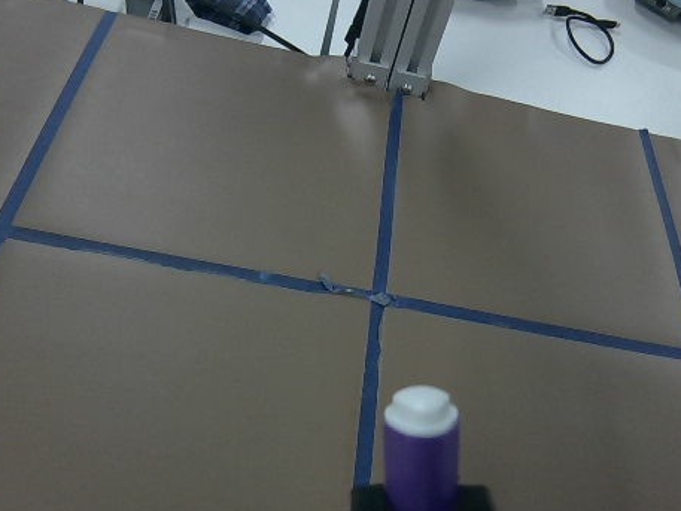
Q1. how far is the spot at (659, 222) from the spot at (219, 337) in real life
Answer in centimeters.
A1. 37.8 cm.

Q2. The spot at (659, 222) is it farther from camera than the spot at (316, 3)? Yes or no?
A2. No.

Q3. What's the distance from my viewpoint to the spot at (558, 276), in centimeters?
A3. 51.0 cm.

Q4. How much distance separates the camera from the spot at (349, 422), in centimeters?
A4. 40.7 cm.

